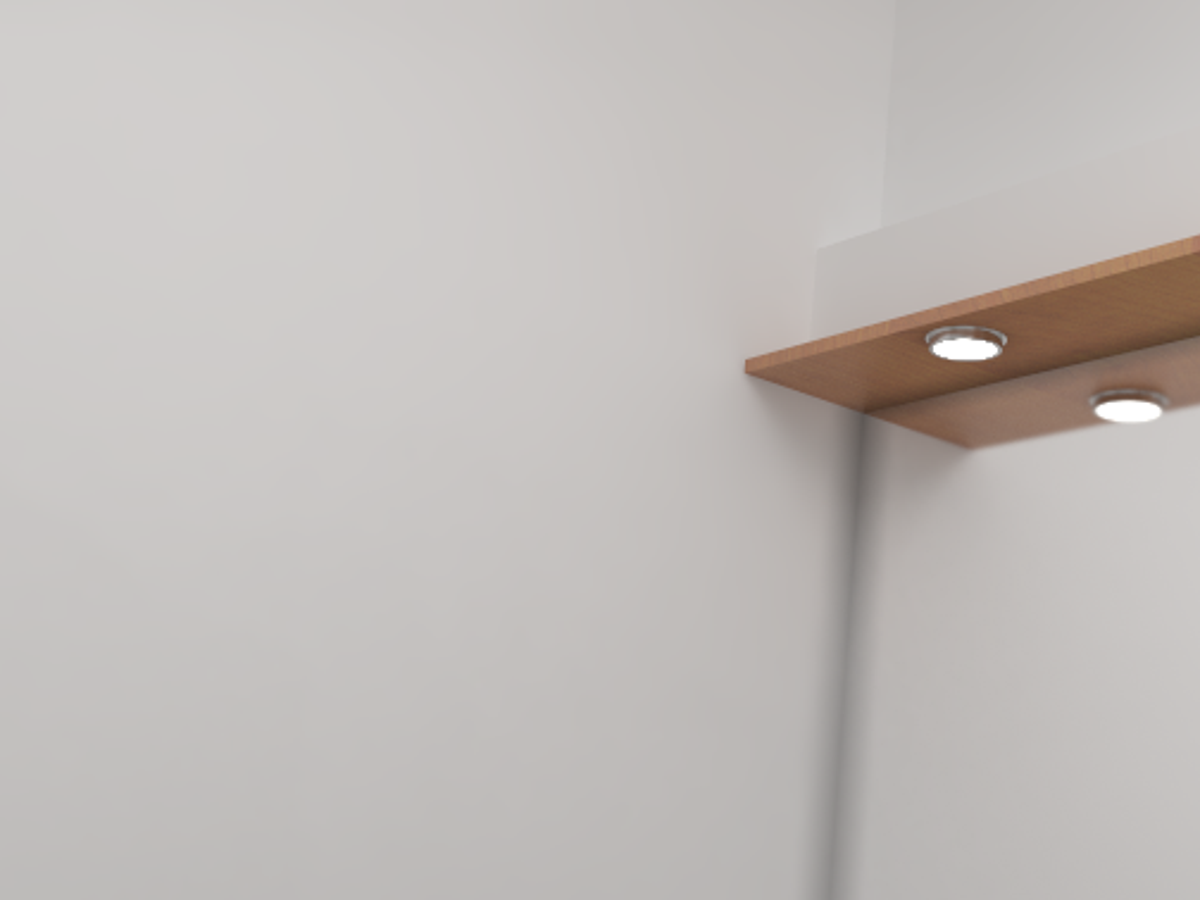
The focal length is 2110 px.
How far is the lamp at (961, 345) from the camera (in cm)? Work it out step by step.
Edges: (927, 343), (1005, 343)
True span ~ 11.2 cm
Span in the image = 1005 - 927 = 78 px
Depth = focal length * true span / span in the image = 2110 * 11.2 / 78 = 303.0 cm
